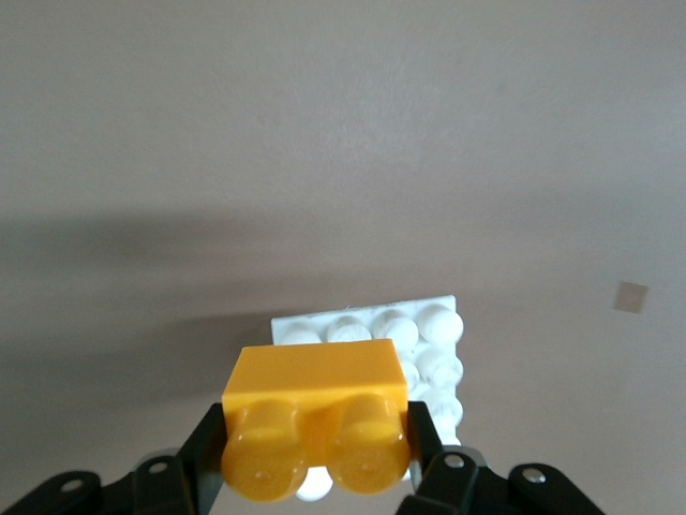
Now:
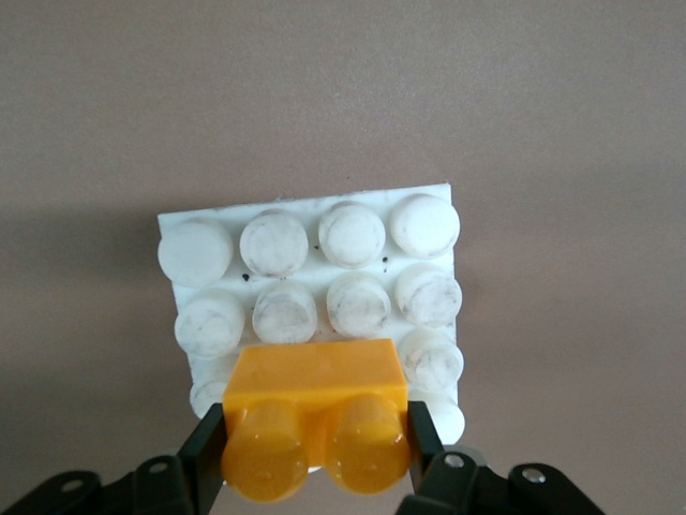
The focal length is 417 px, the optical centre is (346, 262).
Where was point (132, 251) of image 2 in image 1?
[248, 343]
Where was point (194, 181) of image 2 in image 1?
[293, 298]
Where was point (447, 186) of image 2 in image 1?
[452, 297]
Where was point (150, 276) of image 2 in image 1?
hidden
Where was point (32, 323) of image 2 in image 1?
[176, 394]
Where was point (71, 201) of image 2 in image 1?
[211, 312]
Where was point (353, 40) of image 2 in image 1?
[396, 210]
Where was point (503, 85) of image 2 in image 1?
[485, 234]
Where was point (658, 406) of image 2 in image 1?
[582, 430]
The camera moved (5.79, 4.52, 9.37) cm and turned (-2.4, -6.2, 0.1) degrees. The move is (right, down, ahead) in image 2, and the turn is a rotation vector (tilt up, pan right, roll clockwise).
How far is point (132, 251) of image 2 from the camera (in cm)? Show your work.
In image 1: (248, 343)
Lens distortion: small
Without the rotation = (248, 343) rotated by (2.4, 6.2, -0.1) degrees = (295, 324)
Shift in x = 295 - 132 = 163 px
Pixels from centre = 295 - 346 = -51 px
Depth = (focal length * move right - pixels from centre * move ahead) / shift = (417 * 5.79 - (-51) * 9.37) / 163 = (2414.43 - (-477.87)) / 163 = 2892.3 / 163 = 17.7 cm
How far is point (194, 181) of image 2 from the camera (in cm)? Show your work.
In image 1: (293, 298)
Lens distortion: small
Without the rotation = (293, 298) rotated by (2.4, 6.2, -0.1) degrees = (339, 280)
Shift in x = 339 - 194 = 145 px
Pixels from centre = 339 - 346 = -7 px
Depth = (focal length * move right - pixels from centre * move ahead) / shift = (417 * 5.79 - (-7) * 9.37) / 145 = (2414.43 - (-65.59)) / 145 = 2480.02 / 145 = 17.1 cm
